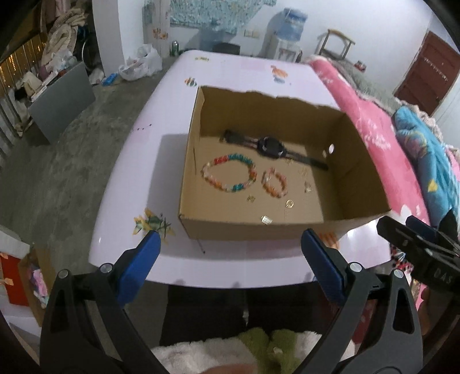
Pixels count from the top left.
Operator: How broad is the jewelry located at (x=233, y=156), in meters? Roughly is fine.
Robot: 0.09 m
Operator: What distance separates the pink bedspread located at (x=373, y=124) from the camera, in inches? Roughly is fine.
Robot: 17 in
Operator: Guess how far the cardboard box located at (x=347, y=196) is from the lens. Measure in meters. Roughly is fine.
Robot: 0.29 m
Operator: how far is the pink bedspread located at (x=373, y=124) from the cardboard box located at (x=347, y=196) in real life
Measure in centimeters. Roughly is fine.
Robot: 39 cm
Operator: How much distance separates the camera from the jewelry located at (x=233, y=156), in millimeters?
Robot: 320 mm
